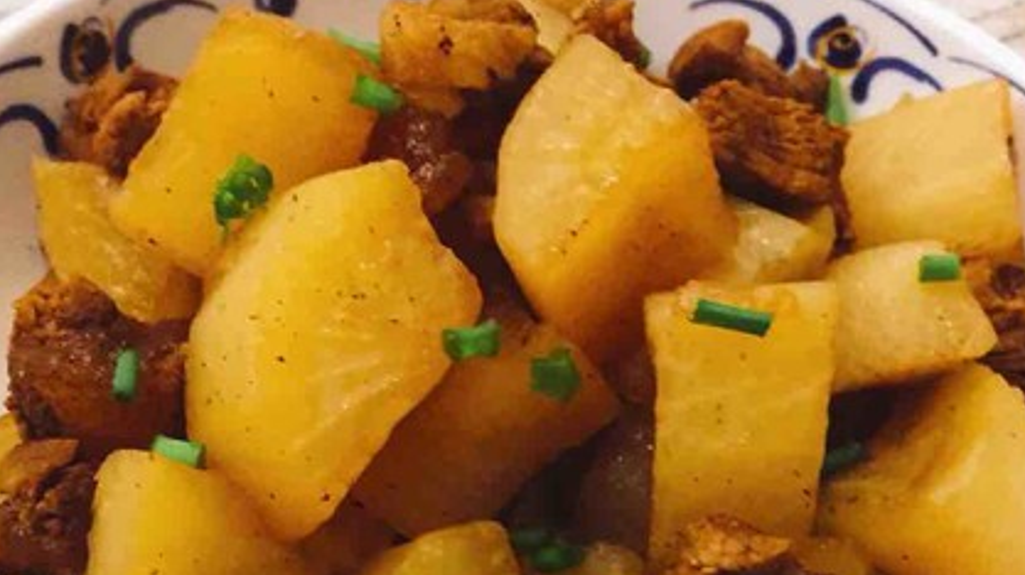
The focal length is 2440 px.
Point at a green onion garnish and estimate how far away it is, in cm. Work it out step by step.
Location: (731, 318)
Endpoints: (691, 310), (770, 325)
Span in the image = √((770 - 691)² + (325 - 310)²) = 80 px
Physical span ≈ 1.2 cm
Distance from the camera = focal length · physical span / span in the image = 2440 · 1.2 / 80 = 36.6 cm
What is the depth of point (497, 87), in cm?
37.9
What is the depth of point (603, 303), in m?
0.367
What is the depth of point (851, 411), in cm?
38.9
